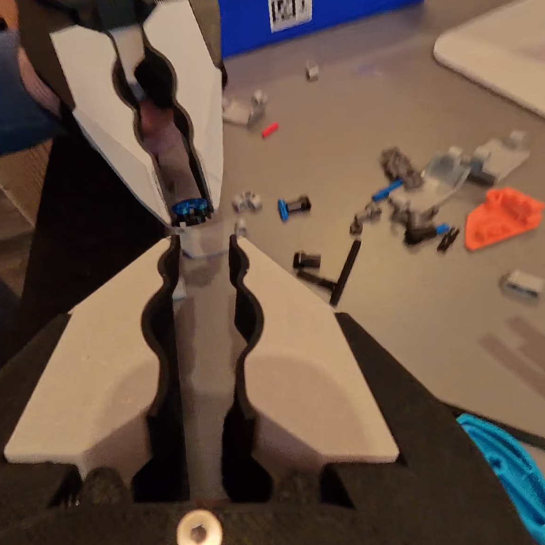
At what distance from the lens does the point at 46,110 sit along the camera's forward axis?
252mm

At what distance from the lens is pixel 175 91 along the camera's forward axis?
0.160m

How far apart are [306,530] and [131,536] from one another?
0.076ft

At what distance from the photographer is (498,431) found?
170 mm

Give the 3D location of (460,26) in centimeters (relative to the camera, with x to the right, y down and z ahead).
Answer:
(15.8, -21.6, 36.9)

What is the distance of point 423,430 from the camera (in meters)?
0.073

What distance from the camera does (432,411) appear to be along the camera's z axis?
77mm

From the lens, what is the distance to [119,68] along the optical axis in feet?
0.532

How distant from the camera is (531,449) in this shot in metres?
0.176

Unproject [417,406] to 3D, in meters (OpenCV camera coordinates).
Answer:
(0.026, 0.026, 0.078)

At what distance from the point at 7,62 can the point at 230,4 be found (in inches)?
8.27

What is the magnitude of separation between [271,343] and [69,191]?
25.5 centimetres

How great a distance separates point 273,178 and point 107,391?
0.237 meters

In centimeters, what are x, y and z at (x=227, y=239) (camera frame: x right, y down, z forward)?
(-3.3, -2.2, 25.2)

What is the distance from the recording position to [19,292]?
156.0 centimetres

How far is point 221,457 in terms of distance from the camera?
17.7 centimetres

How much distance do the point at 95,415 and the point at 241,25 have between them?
0.406 meters
